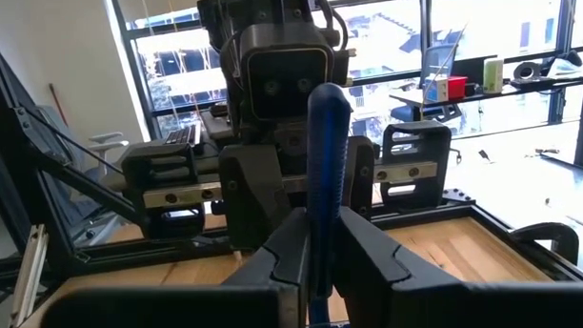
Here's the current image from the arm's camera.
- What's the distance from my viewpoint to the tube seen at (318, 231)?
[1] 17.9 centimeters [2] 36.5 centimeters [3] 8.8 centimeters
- [3]
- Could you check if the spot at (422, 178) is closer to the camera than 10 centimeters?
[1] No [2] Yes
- [1]
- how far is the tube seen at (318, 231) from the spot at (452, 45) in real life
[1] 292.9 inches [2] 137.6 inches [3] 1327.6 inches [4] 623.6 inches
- [2]
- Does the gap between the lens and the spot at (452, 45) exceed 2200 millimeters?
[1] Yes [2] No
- [1]
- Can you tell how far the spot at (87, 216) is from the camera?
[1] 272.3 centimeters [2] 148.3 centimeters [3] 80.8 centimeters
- [1]
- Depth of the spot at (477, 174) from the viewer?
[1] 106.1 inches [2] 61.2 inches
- [1]
